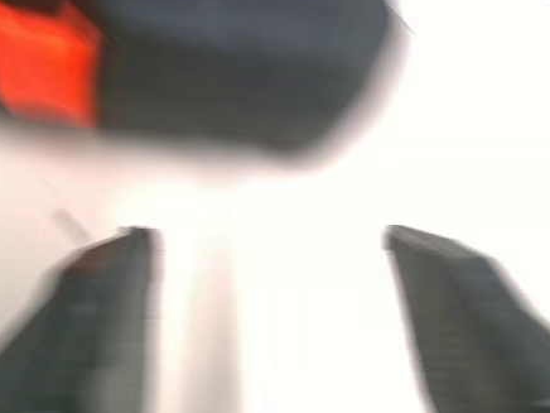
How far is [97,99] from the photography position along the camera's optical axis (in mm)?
142

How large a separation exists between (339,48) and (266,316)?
3.35 inches

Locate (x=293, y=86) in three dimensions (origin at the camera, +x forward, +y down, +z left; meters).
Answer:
(0.152, -0.037, -0.005)

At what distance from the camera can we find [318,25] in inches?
5.74

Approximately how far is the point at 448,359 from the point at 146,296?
0.183ft

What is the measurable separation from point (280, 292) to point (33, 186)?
0.277 feet

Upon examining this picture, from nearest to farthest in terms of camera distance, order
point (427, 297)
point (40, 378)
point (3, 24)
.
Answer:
point (40, 378) < point (427, 297) < point (3, 24)

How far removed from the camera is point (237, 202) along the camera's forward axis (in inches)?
6.77

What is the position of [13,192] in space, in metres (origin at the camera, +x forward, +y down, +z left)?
(0.142, -0.004, 0.078)

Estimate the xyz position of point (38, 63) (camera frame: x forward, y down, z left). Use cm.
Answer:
(12.6, -3.8, 6.3)

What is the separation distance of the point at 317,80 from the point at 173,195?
59 millimetres

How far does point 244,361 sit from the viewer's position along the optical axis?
15.1cm

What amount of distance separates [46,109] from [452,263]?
12.4cm

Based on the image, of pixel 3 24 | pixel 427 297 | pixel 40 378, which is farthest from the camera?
pixel 3 24

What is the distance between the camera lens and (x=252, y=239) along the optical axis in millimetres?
168

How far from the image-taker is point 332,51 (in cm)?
14.5

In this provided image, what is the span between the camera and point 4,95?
0.455 ft

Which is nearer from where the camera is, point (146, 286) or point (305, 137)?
point (146, 286)

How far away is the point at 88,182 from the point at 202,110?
43 millimetres

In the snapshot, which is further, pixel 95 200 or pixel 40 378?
pixel 95 200

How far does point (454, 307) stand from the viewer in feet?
0.254

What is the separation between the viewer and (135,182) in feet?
0.523

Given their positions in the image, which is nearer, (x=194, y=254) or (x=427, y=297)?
(x=427, y=297)
